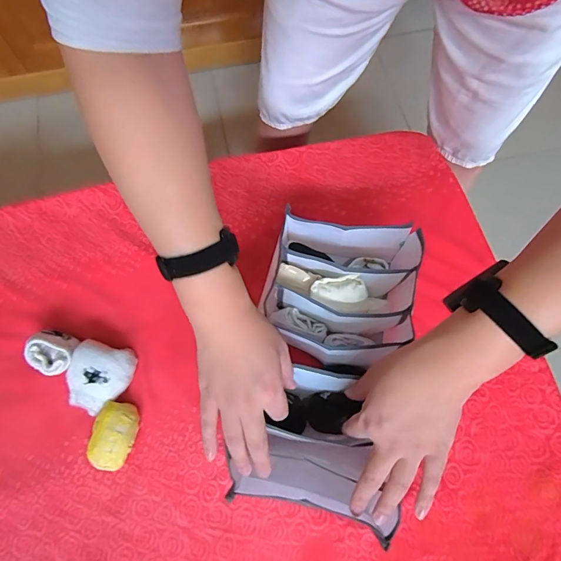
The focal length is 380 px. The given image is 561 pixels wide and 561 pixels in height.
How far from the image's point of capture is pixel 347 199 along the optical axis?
0.61 metres

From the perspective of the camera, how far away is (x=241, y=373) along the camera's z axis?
356 millimetres

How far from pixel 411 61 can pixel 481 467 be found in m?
1.30

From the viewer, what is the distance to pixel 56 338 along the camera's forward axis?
507 millimetres

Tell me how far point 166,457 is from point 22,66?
1333 mm

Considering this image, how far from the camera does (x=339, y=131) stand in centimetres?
140.1

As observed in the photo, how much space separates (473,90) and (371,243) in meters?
0.28

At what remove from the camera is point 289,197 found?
61.3 cm

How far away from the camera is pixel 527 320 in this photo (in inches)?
11.63

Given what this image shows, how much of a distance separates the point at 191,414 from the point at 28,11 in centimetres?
125.3

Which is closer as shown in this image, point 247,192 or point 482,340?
point 482,340

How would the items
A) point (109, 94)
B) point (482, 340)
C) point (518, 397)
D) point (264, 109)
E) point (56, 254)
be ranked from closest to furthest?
point (109, 94), point (482, 340), point (518, 397), point (56, 254), point (264, 109)

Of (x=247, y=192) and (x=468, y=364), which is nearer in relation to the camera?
(x=468, y=364)

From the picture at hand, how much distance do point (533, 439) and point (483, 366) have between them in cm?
27.3

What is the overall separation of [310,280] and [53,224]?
0.43m

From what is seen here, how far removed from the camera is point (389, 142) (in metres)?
0.64

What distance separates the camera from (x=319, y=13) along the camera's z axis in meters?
0.51

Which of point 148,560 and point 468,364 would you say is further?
point 148,560

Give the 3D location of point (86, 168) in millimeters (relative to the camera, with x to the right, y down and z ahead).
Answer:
(-714, -411, 1384)

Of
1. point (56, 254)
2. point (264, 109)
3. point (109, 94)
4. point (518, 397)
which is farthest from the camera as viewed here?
point (264, 109)

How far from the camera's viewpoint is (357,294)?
466mm

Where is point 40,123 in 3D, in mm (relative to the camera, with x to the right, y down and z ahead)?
(-813, -533, 1276)

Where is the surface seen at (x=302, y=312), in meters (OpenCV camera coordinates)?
(0.029, 0.042, 0.498)
